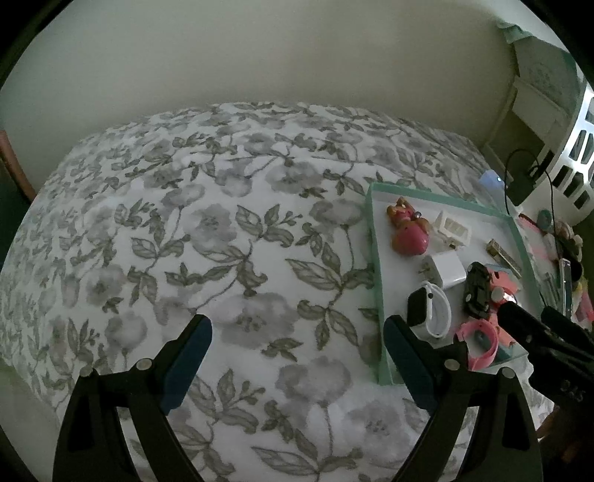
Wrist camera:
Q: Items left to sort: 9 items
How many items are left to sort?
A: There are 9 items left to sort.
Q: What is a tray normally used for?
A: Holding or carrying small items
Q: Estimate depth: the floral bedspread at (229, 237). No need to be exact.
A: 26 cm
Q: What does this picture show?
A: A robot gripper's dark fingers reach over a flower-patterned cloth, with a green-edged tray of small items on the right.
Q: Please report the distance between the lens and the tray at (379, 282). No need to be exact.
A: 21 cm
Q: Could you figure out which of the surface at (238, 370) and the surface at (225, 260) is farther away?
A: the surface at (225, 260)
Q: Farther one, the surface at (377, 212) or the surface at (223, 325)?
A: the surface at (377, 212)
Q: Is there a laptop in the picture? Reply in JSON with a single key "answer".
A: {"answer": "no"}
